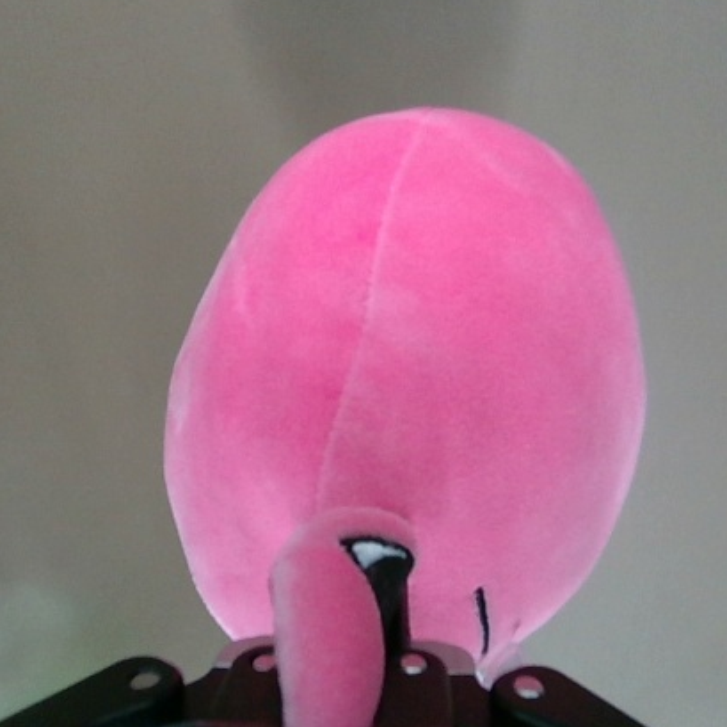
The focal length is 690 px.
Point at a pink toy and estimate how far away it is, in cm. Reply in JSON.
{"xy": [407, 374], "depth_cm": 14.9}
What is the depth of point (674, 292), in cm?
45.8
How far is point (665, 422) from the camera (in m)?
0.507
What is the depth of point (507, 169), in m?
0.168
